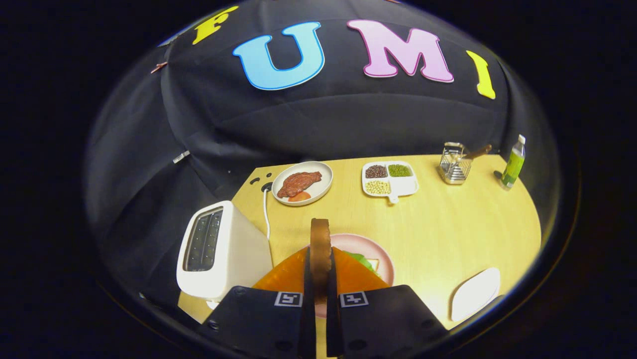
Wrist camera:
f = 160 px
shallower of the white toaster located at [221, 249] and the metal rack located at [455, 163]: white toaster
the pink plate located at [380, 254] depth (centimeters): 27
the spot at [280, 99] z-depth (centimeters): 49
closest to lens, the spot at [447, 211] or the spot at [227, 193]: spot at [447, 211]
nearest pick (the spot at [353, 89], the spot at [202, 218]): spot at [202, 218]
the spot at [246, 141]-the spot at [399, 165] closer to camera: spot at [399, 165]
